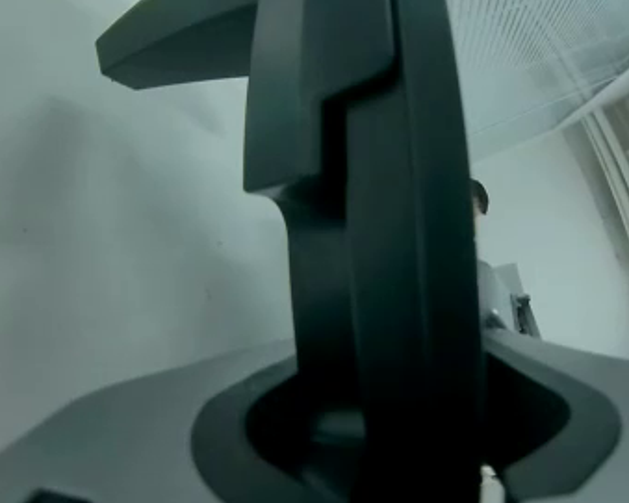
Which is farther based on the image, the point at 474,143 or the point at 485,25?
the point at 474,143

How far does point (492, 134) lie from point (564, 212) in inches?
63.96

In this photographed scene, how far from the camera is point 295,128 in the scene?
0.238 feet

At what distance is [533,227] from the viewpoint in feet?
7.09

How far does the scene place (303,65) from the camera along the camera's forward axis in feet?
0.22

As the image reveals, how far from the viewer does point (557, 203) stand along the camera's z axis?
2.05 metres

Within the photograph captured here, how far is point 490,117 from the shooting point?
1020 mm

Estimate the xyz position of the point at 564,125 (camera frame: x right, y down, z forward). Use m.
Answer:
(2.303, -1.121, 1.739)

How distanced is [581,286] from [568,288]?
165 millimetres

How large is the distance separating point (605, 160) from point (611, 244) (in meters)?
0.99

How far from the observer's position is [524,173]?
2080mm

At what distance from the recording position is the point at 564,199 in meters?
2.02

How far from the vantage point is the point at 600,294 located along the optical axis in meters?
2.03

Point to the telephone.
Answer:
(381, 179)

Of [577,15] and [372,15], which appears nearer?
[372,15]

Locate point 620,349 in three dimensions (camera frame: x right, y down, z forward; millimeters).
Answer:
(3300, 1398, 1999)

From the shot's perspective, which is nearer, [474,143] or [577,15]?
[577,15]

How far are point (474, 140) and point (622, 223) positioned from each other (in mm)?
2386
